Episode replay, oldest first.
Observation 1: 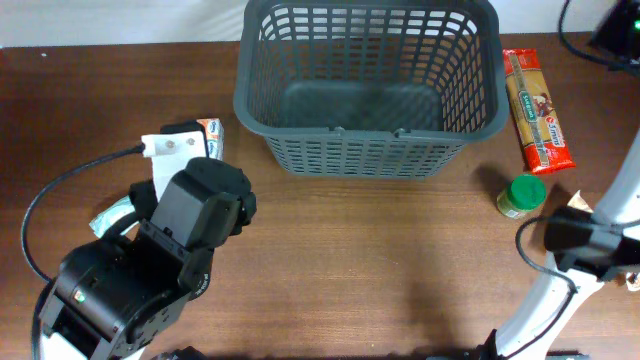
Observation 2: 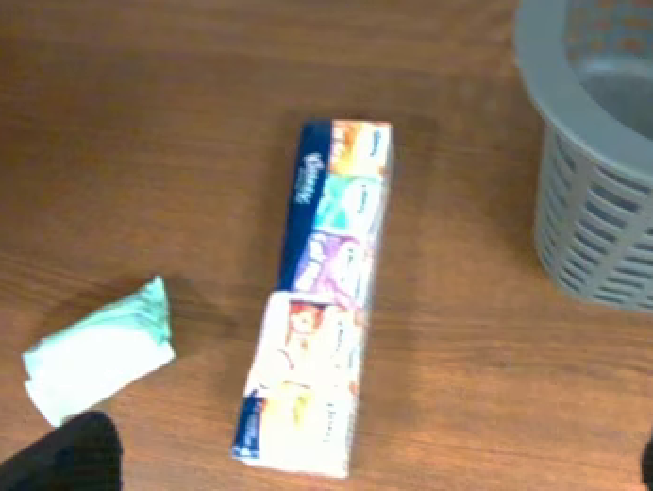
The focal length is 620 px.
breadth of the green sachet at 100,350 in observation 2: 6.0 cm
